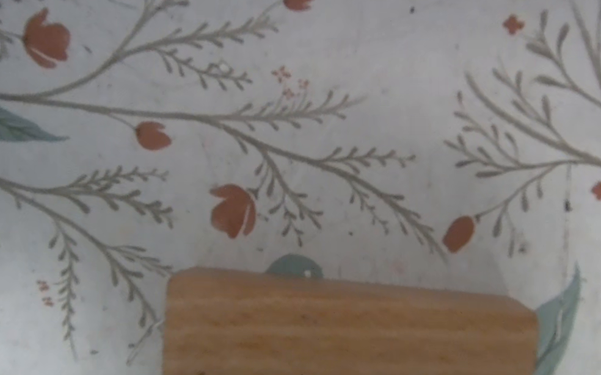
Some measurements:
The spot at pixel column 551, row 310 is how far from the camera? I need it in meters. Number only.
0.090
The spot at pixel column 320, row 207 is how far from the camera? I need it in meters. Number only.
0.096
The spot at pixel column 178, row 53 is how far from the camera? I need it in meters. Number only.
0.100
The spot at pixel column 509, row 127 is how far from the camera? I need it in meters. Number only.
0.092
The spot at pixel column 258, row 304 is how far from the camera? I need it in meters. Number only.
0.082
The spot at pixel column 391, row 23 is how far from the camera? I need it in meters. Number only.
0.095
does the camera sit more than 0.044m from the spot at pixel column 348, row 328
yep
